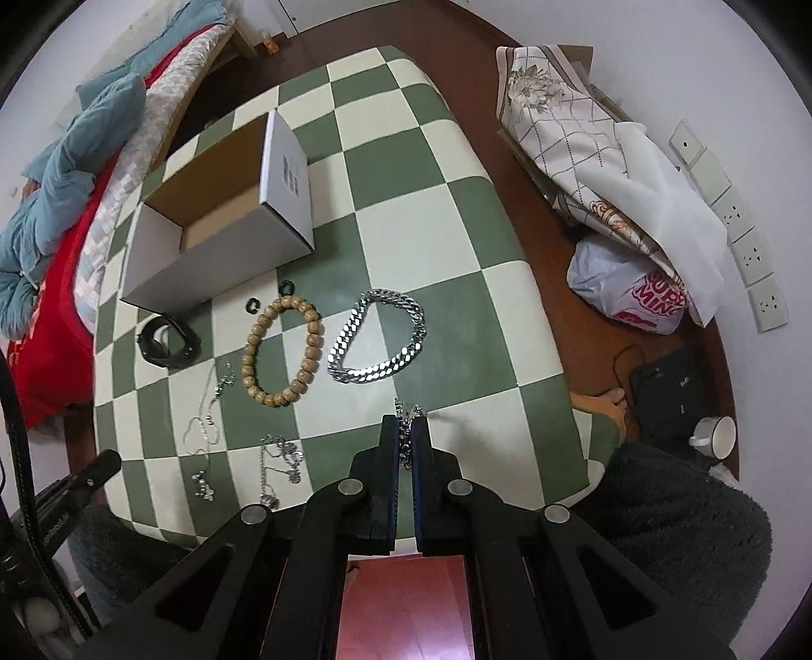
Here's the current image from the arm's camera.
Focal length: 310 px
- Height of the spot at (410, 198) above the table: 0cm
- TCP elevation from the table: 7cm
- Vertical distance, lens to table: 20cm
